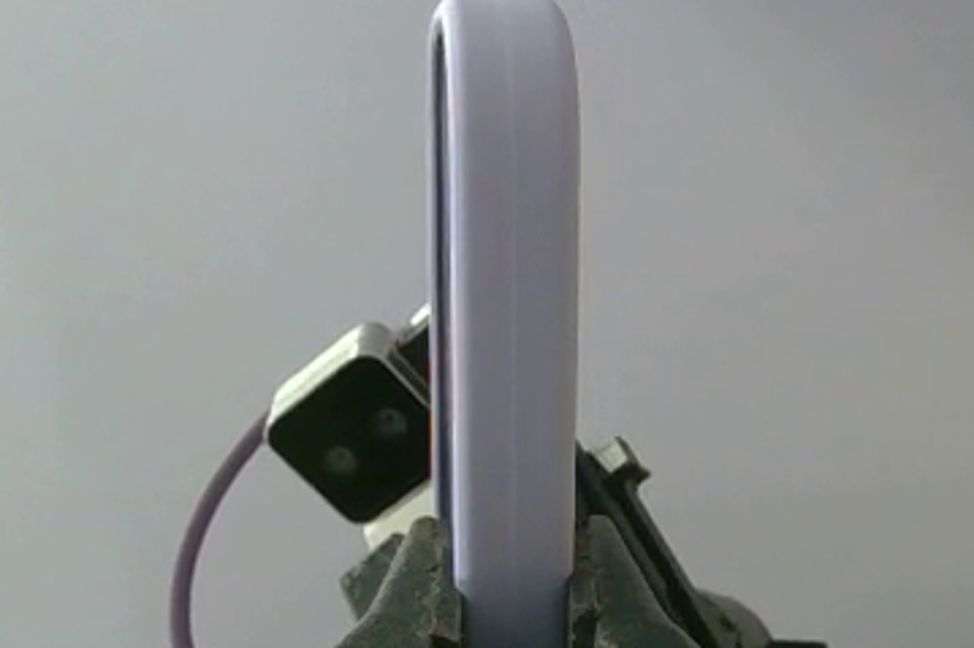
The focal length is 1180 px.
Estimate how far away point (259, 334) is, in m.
0.797
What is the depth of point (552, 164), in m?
0.104
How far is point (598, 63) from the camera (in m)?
0.740
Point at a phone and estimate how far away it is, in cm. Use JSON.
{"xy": [505, 107], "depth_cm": 10.3}
